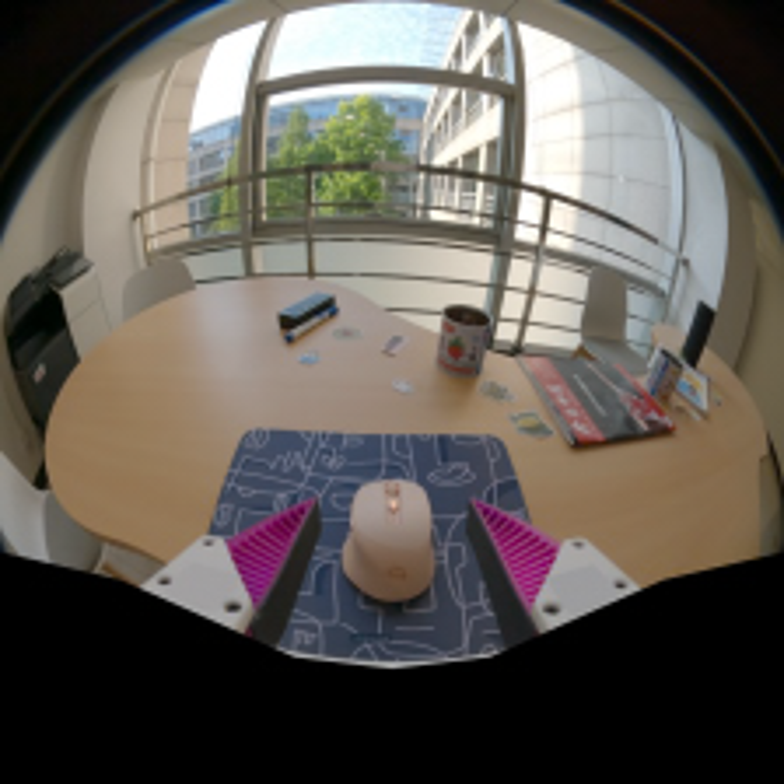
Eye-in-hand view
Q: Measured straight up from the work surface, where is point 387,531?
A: It's 1.6 inches up.
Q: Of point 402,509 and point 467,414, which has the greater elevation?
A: It's point 402,509.
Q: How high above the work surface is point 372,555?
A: Its height is 1.4 inches.
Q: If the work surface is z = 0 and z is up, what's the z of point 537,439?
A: It's 0.0 inches up.
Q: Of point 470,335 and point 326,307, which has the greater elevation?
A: It's point 470,335.
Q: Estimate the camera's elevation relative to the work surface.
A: It's 9.7 inches up.
